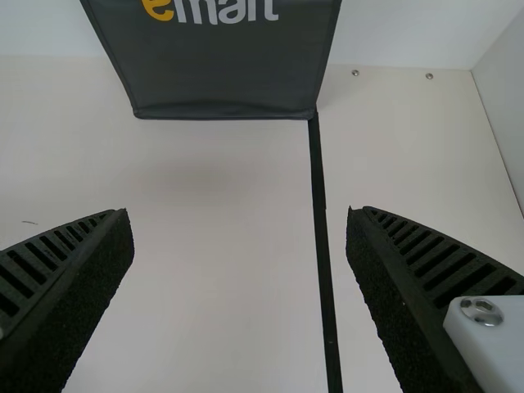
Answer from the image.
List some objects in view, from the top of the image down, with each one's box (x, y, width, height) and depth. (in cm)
- dark gray emart bag: [81, 0, 260, 120], 41.6 cm
- black strap: [308, 111, 35, 282], 42.5 cm

